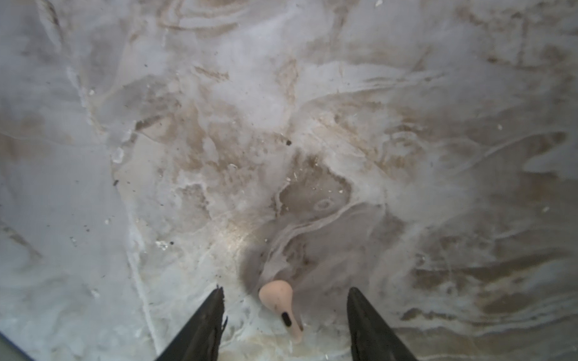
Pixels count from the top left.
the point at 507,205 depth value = 9.8 centimetres.
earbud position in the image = 275,298
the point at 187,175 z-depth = 11.2 centimetres.
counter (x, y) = 283,92
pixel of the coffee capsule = Not in view.
